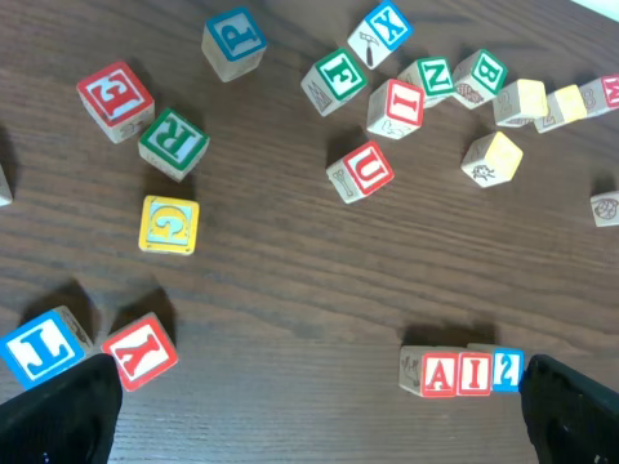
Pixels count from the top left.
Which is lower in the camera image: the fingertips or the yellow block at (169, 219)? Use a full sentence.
In the camera image, the fingertips appear lower than the yellow block at (169, 219).

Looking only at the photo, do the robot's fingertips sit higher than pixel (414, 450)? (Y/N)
Y.

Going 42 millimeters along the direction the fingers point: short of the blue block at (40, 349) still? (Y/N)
Y

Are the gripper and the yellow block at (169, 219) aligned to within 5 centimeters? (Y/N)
N

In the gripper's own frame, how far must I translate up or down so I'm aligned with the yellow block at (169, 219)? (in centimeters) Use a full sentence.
In the tool frame, the vertical correction needed to align with the yellow block at (169, 219) is 2.6 centimeters down.

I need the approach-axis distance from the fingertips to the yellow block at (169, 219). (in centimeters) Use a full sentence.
Along the tool axis, the yellow block at (169, 219) sits beyond the tool tip by 14.4 centimeters.

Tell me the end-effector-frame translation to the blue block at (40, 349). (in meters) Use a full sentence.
In the gripper's own frame, the offset from the fingertips to the blue block at (40, 349) is 0.139 meters to the left, 0.073 meters down and 0.090 meters forward.

